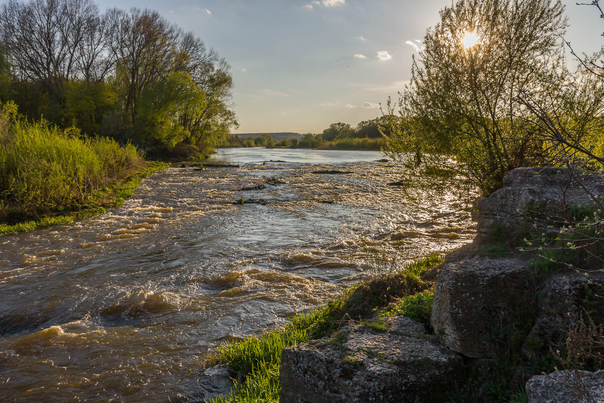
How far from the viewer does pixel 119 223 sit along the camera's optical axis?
1121 cm

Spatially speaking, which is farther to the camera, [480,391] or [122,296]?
[122,296]

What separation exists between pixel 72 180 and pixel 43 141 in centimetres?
172

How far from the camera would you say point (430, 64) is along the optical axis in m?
9.27

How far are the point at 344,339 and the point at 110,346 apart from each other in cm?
346

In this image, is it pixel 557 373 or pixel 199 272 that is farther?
pixel 199 272

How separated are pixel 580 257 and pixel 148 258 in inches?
327

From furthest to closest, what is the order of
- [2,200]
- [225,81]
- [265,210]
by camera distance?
[225,81]
[265,210]
[2,200]

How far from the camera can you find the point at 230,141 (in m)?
79.8

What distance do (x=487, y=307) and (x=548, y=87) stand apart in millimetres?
7346

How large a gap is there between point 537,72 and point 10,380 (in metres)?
11.1

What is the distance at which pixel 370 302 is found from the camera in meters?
4.62

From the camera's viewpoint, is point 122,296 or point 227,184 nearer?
point 122,296

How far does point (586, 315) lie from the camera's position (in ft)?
8.10

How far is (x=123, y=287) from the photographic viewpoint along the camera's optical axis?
649 cm

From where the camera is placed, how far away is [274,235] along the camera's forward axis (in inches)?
410

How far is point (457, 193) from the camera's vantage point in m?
9.07

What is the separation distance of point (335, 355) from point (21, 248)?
31.5 feet

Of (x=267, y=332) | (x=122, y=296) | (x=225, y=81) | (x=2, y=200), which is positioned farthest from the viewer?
(x=225, y=81)

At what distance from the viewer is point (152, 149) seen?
123 ft

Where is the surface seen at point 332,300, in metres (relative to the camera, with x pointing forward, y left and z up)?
(5.05, -0.47, -1.52)

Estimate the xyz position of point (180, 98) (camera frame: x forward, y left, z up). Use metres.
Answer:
(37.57, 13.89, 11.74)

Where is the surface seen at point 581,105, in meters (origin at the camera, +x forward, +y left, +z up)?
(7.51, -6.40, 2.19)
